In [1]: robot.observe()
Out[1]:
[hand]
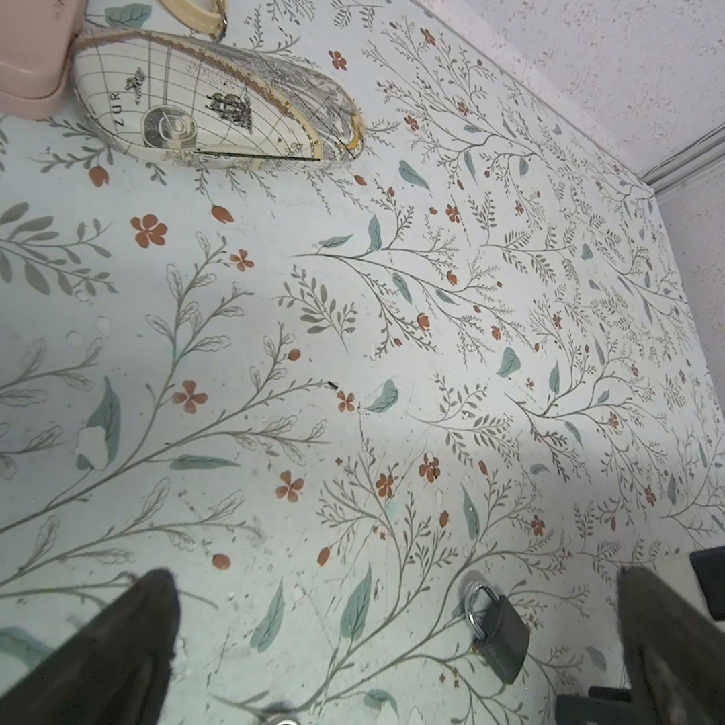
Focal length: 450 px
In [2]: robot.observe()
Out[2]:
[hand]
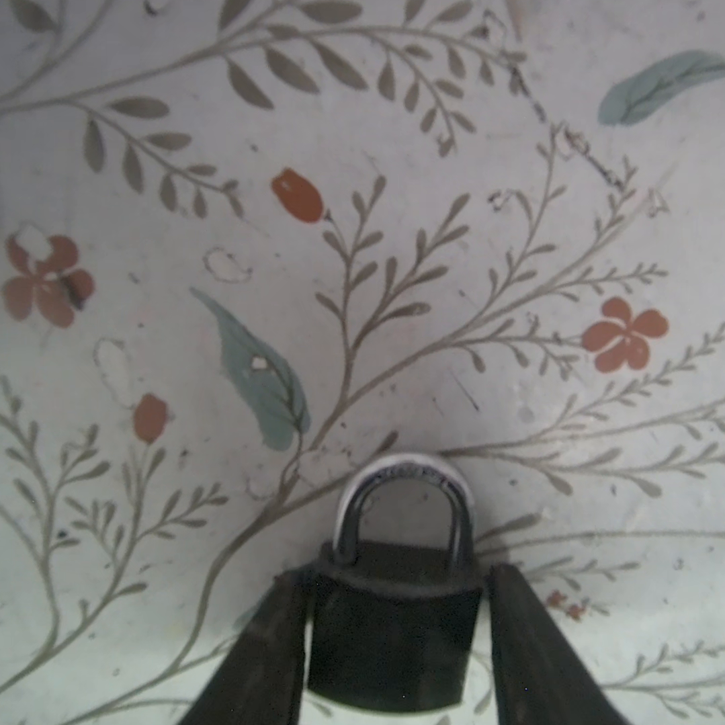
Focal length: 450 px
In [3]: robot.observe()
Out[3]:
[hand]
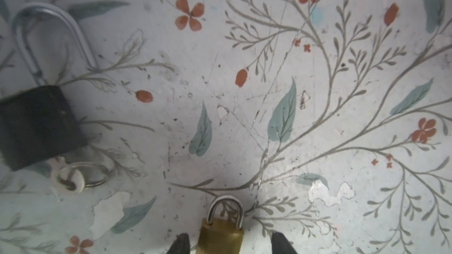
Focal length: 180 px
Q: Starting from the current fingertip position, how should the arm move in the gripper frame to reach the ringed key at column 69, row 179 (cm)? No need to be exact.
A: Left 8 cm; up 3 cm; forward 1 cm.
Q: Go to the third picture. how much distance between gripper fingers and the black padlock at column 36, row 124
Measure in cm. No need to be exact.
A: 10 cm.
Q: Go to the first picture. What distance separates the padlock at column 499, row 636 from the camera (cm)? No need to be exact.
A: 26 cm.
